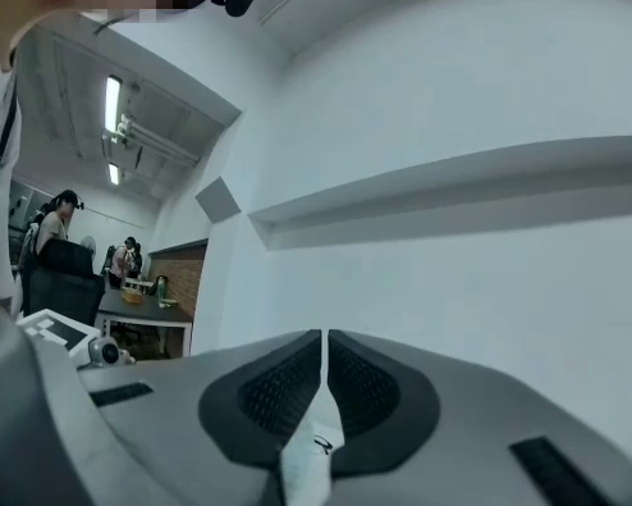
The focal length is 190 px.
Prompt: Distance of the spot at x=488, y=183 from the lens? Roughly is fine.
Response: 0.44 metres

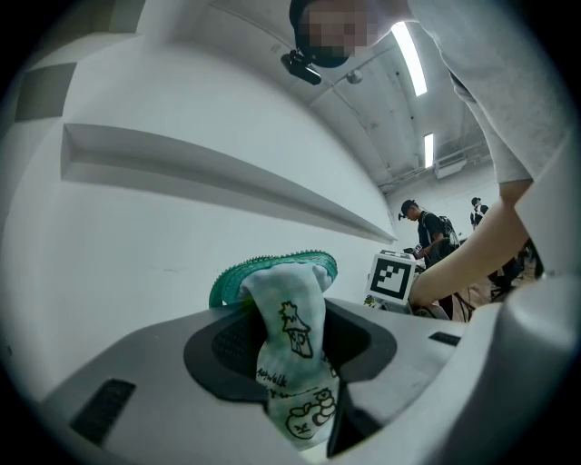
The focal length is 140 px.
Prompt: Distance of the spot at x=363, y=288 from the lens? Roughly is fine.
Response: 1.40 metres

